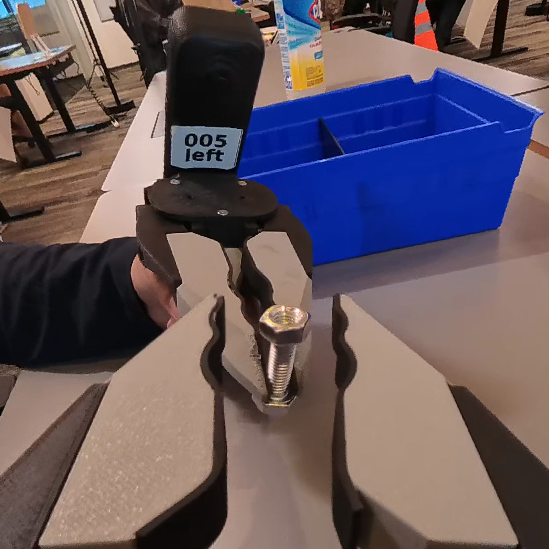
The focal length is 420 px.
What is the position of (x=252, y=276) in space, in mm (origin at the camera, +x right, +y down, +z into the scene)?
(-11, 3, 209)

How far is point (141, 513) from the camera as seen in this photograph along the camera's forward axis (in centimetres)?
6.2

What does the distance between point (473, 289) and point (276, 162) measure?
11.74 inches

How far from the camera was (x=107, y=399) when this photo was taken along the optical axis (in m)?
0.086

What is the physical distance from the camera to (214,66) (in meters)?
0.221

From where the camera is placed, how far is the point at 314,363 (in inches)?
12.02

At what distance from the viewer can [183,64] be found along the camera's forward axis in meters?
0.218

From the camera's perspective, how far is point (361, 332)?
11.1 centimetres

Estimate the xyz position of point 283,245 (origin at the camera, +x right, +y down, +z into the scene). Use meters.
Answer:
(0.005, -0.013, 0.227)

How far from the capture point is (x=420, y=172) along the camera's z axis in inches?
14.27

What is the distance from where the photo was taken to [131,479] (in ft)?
0.222

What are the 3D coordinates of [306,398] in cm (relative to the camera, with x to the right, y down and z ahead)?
(2.1, 8.6, 27.8)

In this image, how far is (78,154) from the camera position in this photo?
407.5 centimetres
